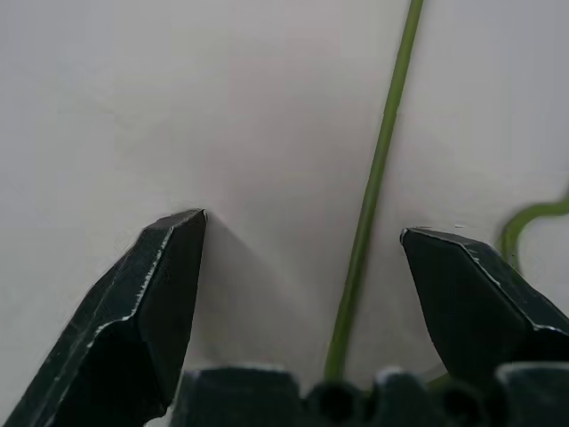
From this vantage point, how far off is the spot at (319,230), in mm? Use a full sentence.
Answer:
The camera is separated from the spot at (319,230) by 103 mm.
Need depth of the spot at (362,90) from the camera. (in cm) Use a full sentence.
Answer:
The distance between the lens and the spot at (362,90) is 11.1 cm.
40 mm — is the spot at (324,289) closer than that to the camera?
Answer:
no
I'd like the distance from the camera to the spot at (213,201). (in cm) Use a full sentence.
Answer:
From where the picture was taken, the spot at (213,201) is about 10.4 cm away.
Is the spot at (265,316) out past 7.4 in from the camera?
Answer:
no
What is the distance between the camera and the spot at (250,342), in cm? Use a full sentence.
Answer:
The spot at (250,342) sits 9.7 cm from the camera.
